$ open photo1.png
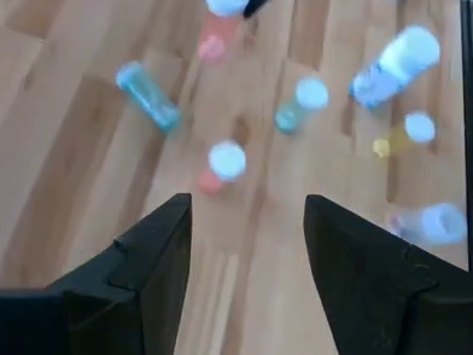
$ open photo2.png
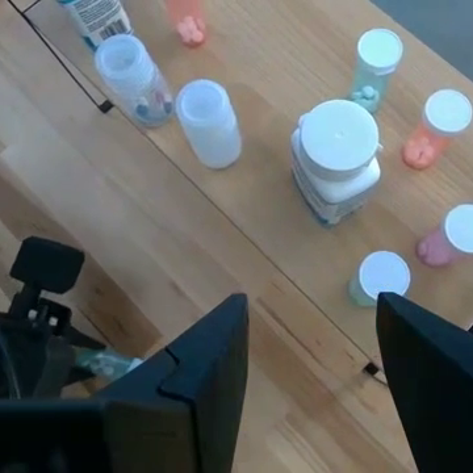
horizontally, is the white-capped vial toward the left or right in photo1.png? right
